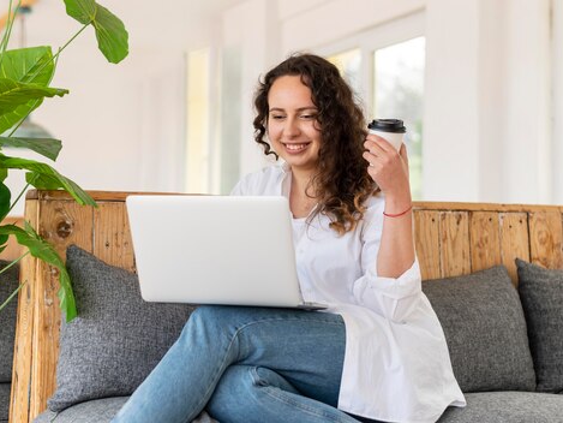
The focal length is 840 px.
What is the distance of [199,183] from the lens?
24.2 feet

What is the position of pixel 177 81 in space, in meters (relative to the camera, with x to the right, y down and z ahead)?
(-0.94, -1.17, 7.58)

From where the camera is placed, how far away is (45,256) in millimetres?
1761

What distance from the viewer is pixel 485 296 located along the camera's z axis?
90.6 inches

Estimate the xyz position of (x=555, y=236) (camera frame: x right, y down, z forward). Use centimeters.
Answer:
(85, 8, 264)

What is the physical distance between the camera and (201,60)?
7.43 metres

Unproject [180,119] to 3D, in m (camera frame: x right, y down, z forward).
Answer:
(-0.90, -0.82, 7.50)

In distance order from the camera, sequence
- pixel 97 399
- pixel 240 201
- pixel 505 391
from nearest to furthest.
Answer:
1. pixel 240 201
2. pixel 97 399
3. pixel 505 391

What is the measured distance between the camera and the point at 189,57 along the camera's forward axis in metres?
7.45

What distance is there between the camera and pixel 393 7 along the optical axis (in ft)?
16.4

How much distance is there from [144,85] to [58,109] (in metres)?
0.83

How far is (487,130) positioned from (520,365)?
84.6 inches

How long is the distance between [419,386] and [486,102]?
8.98ft

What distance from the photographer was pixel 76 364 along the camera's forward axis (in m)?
1.85

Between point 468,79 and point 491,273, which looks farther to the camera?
point 468,79

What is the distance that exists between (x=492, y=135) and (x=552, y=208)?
1628 mm

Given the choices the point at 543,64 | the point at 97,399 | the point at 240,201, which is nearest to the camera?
the point at 240,201

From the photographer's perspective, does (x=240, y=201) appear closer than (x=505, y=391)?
Yes

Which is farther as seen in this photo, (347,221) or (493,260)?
(493,260)

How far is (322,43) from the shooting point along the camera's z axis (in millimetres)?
5731

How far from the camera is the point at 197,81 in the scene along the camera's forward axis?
7.47 m

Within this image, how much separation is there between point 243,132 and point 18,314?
14.8 ft

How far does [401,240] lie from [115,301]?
26.1 inches
